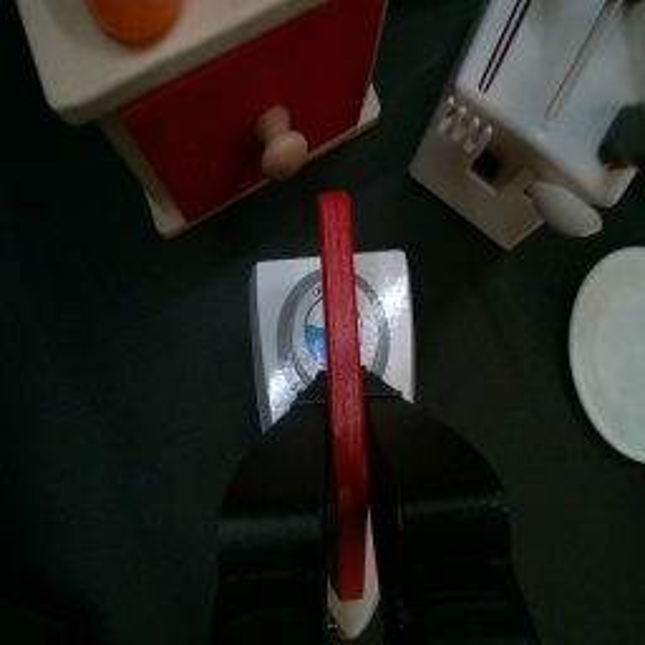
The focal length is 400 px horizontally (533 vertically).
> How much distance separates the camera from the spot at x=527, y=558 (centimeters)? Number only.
21.0
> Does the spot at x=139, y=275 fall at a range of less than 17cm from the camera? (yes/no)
No
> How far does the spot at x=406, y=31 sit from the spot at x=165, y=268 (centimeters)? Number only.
18.4
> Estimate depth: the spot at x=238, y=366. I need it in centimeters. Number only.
21.8
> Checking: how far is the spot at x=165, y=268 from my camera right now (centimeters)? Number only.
22.4
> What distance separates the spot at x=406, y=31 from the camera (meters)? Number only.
0.247
